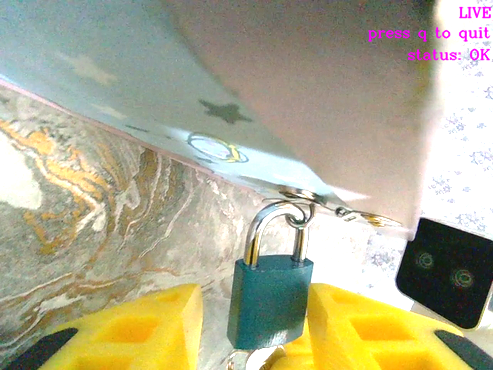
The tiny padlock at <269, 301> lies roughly 1.2 centimeters from the fingertips.
